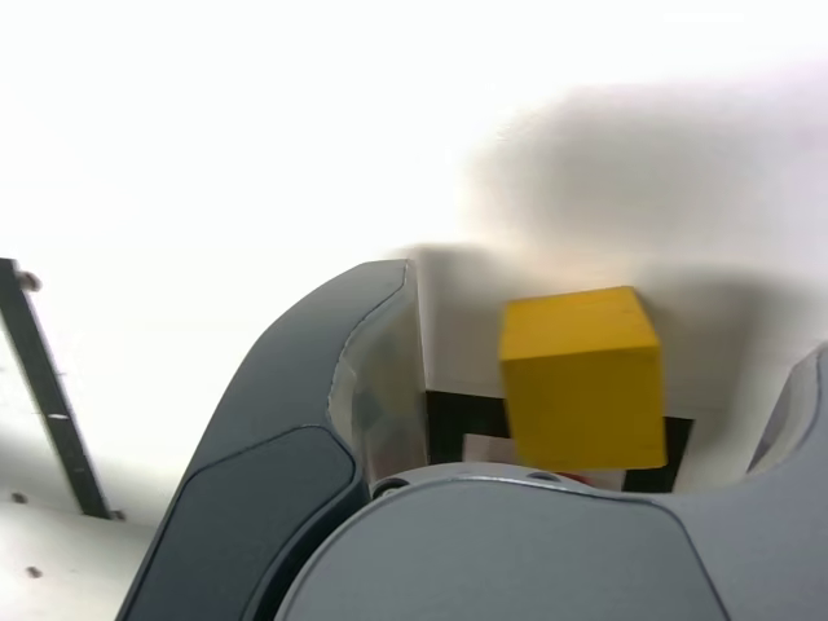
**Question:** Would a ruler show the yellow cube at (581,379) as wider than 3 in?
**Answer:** no

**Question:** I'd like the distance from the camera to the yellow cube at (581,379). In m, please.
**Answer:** The yellow cube at (581,379) sits 0.135 m from the camera.

